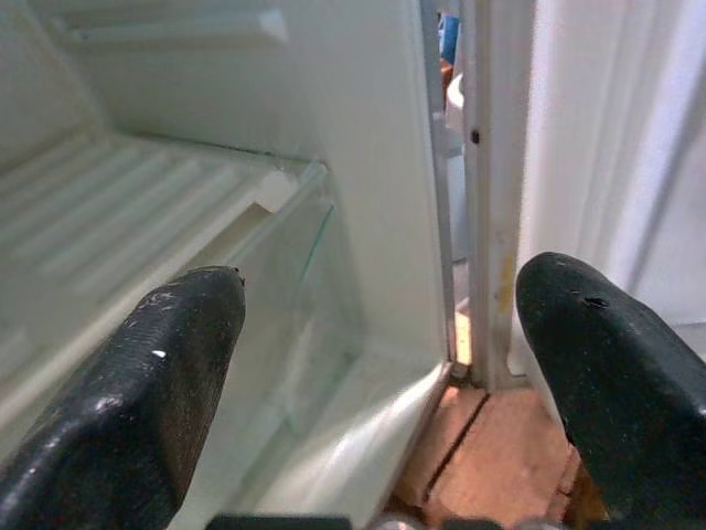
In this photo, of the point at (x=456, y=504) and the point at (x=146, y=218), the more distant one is the point at (x=456, y=504).
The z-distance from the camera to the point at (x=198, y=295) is 3.1in.
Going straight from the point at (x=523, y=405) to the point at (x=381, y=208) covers 10.1in.
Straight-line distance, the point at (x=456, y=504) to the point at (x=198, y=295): 15.4in.
